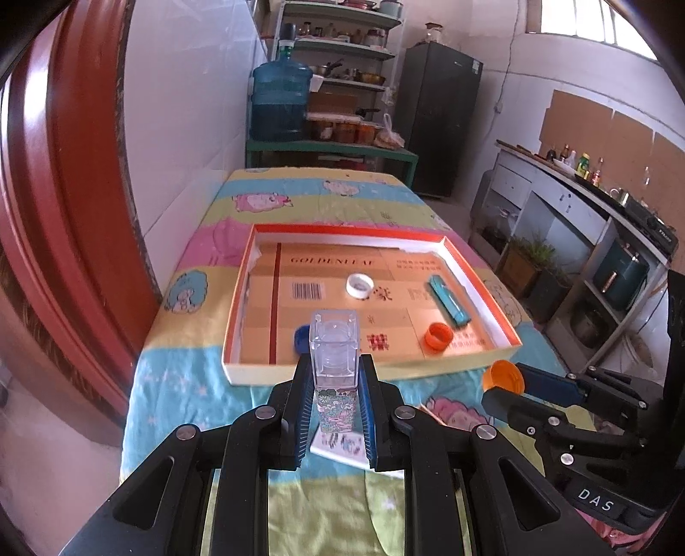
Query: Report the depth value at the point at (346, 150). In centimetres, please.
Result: around 106.9 centimetres
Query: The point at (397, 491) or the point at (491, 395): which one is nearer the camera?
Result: the point at (491, 395)
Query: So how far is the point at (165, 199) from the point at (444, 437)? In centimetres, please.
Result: around 36.2 centimetres
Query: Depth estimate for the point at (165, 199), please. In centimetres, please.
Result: around 27.0 centimetres
